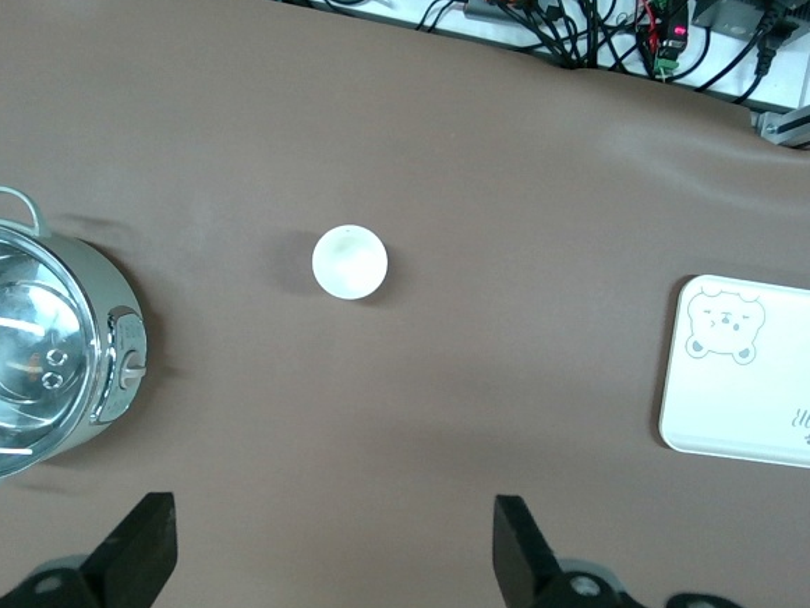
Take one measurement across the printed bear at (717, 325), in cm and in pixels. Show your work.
Actual span ≈ 8.7 cm
Edge pixels: (691, 322), (758, 330)
Span in pixels = sqrt((758 - 691)^2 + (330 - 322)^2) = 67 px
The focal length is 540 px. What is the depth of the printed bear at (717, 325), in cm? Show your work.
Depth = focal length * actual span / span in pixels = 540 * 8.7 / 67 = 70.1 cm
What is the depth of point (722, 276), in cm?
66.9
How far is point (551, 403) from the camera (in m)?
0.66
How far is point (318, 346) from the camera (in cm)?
64.6
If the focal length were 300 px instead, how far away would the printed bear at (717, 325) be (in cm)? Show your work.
Depth = focal length * actual span / span in pixels = 300 * 8.7 / 67 = 39.0 cm
